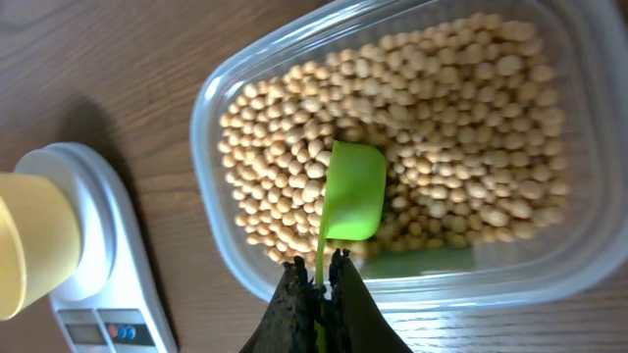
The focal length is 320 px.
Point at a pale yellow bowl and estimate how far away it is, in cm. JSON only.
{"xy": [40, 233], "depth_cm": 23.3}
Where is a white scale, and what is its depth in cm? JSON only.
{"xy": [108, 310], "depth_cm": 29.6}
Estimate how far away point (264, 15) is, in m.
0.209
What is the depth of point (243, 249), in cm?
15.6
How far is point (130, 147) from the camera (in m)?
0.282
